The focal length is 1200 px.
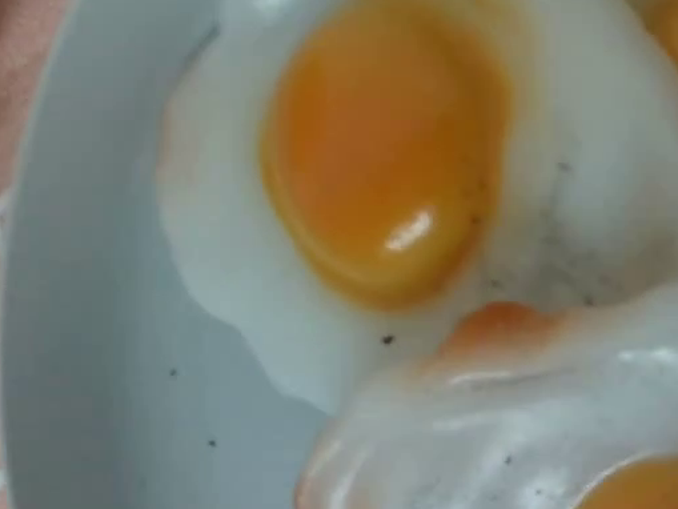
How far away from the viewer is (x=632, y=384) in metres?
0.126

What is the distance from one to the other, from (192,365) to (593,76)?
0.266ft

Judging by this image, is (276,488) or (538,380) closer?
(538,380)

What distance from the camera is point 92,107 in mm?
182

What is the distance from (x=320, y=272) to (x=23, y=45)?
0.086 metres

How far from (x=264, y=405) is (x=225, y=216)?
3.4 centimetres

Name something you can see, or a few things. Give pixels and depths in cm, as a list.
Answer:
- plate (85, 227): 18.6 cm

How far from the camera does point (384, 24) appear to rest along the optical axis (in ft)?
0.503

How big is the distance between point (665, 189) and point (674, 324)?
1.8cm

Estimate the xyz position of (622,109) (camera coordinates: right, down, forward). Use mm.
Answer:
(33, -17, 137)

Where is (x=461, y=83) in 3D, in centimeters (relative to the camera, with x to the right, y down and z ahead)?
(1.5, -2.1, 14.8)

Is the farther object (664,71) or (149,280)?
(149,280)

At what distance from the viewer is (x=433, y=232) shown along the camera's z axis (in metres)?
0.148

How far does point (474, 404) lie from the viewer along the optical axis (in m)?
0.135

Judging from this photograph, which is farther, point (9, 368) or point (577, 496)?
point (9, 368)

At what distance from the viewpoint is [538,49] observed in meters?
0.142

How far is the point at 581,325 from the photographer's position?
0.129 m

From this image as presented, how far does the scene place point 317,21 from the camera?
0.159 meters
